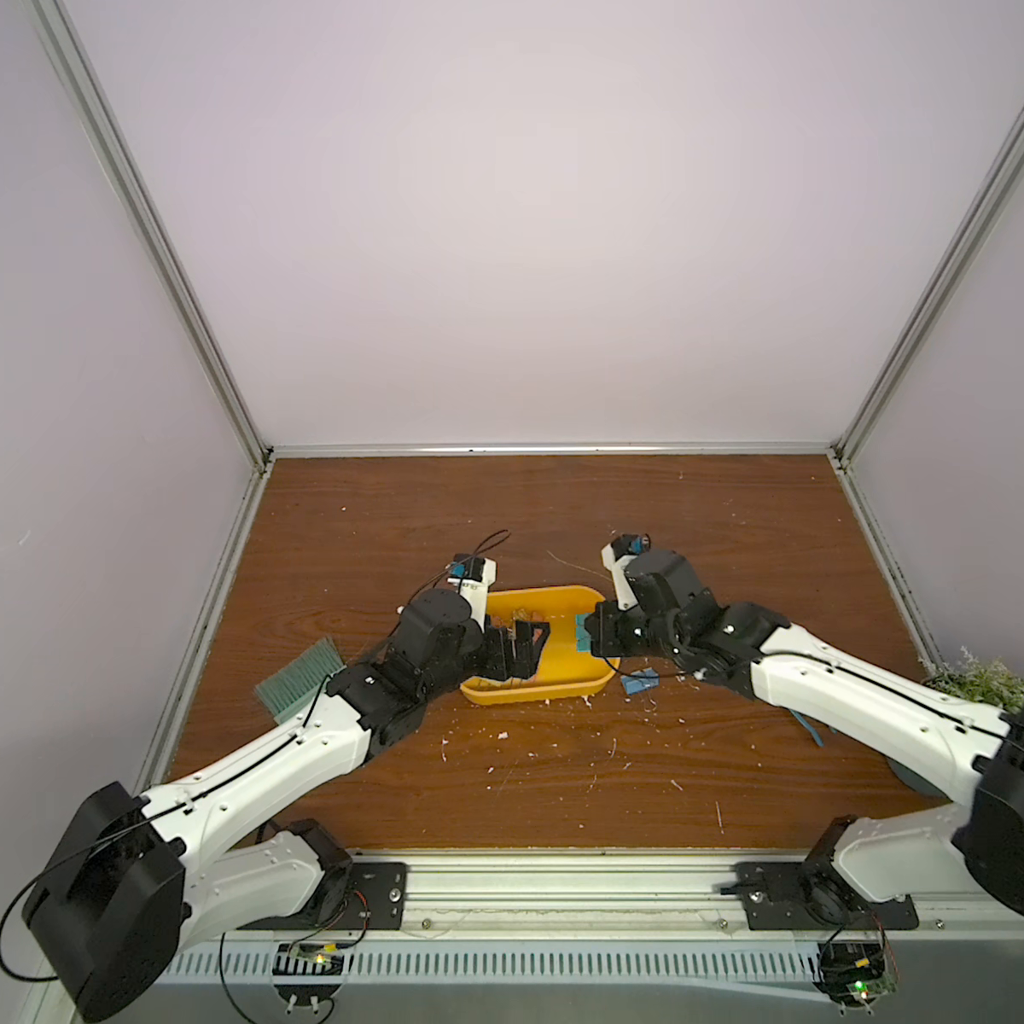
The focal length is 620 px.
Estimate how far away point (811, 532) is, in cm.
111.0
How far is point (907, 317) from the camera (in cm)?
103.5
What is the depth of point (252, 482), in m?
1.27
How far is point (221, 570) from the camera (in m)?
1.13
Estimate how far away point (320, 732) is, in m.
0.54
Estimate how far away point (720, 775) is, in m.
0.84
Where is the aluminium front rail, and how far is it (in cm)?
(570, 895), 75.9 cm
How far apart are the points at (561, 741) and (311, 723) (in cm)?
42.9
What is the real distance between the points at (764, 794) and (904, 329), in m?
0.79
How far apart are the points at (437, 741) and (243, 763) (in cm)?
41.8
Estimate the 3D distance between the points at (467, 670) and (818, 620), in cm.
62.1
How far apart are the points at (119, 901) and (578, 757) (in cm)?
57.6
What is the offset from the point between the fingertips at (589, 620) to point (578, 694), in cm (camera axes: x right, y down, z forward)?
-0.8, 12.1, 7.4
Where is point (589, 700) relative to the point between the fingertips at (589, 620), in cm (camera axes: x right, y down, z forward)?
0.9, 13.1, 7.9
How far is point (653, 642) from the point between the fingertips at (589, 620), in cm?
16.3
